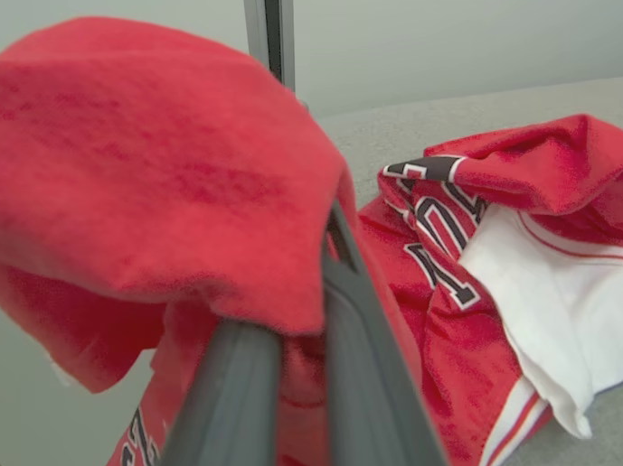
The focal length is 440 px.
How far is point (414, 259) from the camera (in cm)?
27.0
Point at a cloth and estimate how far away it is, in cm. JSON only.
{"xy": [513, 220], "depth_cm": 25.8}
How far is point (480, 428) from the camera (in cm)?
19.3
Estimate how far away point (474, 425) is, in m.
0.192
